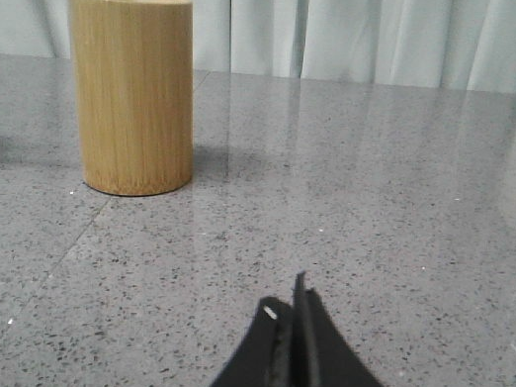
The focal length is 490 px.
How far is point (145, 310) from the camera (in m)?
0.240
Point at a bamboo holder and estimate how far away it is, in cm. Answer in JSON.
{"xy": [131, 91], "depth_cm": 31.6}
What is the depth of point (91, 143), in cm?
33.8
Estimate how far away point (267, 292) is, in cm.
25.9
